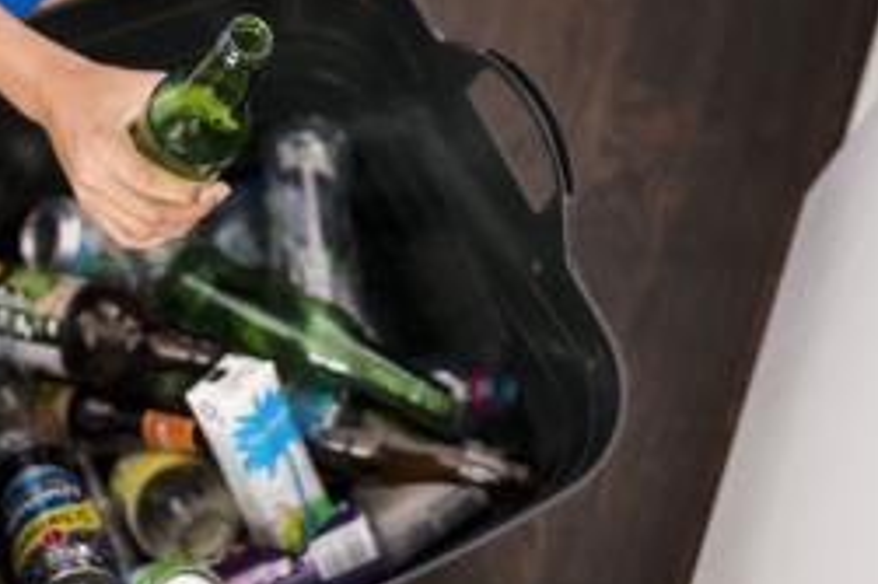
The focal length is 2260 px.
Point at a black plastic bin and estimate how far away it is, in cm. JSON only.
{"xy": [411, 222], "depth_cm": 132.3}
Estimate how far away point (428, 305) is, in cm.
132.3
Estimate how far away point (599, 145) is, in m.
1.513
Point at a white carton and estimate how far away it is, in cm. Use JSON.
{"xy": [260, 452], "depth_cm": 119.0}
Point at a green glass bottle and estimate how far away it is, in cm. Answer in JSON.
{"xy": [295, 333], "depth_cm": 127.5}
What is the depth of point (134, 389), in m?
1.253
